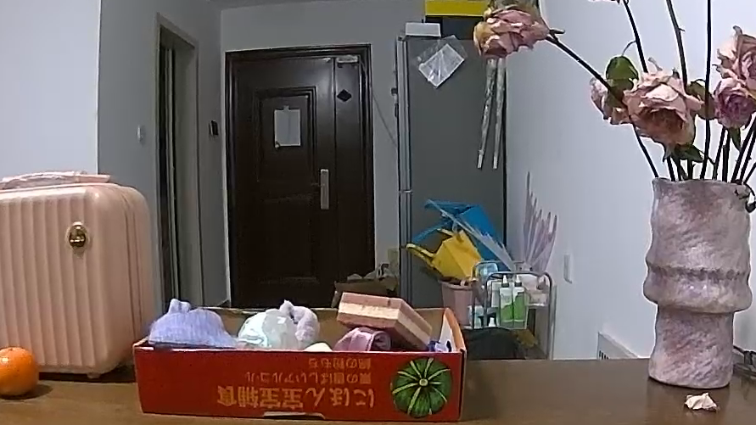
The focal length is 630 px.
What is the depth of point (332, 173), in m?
4.96
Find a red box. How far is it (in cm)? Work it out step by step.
Location: (372, 386)
Opposite edges: (135, 365), (464, 365)
Apparent span = 464 - 135 = 329 px
Real span ≈ 32.4 cm
Distance = focal length · real span / apparent span = 630 · 32.4 / 329 = 62.0 cm
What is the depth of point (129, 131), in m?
3.24
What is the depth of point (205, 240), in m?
4.54
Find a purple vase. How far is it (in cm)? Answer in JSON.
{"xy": [697, 287], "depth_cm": 62.0}
